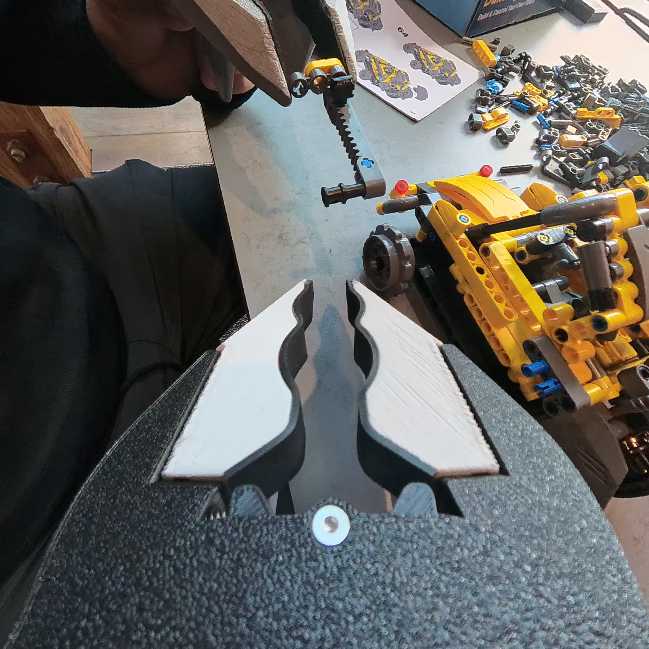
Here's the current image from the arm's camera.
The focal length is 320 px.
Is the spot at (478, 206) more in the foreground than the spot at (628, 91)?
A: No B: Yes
B

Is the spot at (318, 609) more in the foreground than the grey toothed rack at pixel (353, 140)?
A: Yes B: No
A

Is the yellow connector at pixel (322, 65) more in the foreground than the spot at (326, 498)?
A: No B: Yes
B

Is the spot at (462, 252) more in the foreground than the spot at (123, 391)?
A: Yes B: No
A

